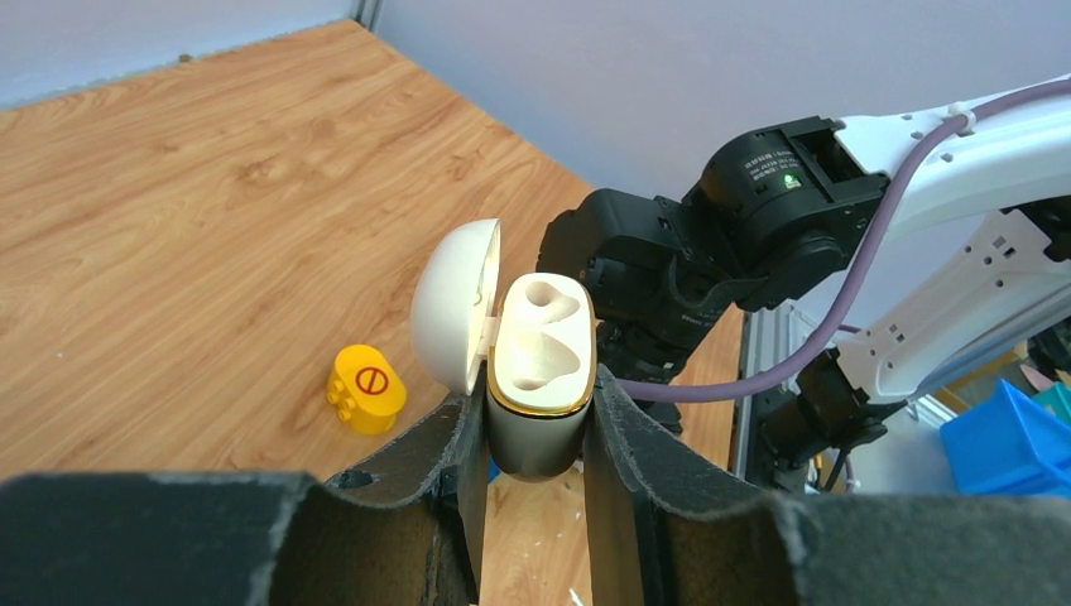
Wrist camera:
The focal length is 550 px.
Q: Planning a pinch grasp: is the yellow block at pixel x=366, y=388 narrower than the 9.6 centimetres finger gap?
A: yes
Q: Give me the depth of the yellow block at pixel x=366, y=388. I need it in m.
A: around 0.398 metres
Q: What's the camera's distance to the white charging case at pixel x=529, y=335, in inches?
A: around 4.7 inches
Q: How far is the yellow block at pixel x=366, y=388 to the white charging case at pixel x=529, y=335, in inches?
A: around 12.2 inches
